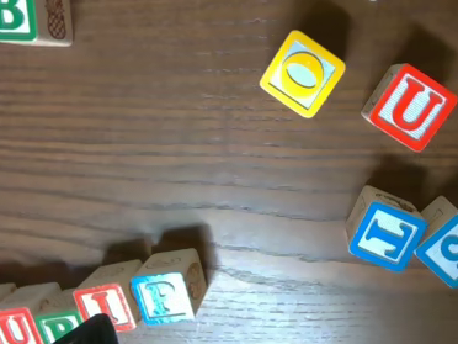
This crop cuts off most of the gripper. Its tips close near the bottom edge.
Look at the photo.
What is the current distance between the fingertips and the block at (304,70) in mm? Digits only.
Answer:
123
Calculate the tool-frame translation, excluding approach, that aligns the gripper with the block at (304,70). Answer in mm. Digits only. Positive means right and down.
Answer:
[11, -45]
